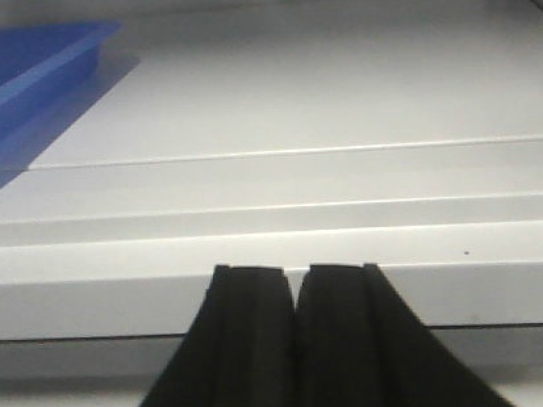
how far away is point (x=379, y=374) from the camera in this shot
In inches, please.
3.3

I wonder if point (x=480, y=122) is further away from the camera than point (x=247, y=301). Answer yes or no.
Yes

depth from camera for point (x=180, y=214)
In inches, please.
9.3

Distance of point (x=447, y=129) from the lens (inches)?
11.0

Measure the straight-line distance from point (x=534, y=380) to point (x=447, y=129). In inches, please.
4.2

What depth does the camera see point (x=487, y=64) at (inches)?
13.9

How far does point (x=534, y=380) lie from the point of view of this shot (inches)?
9.0

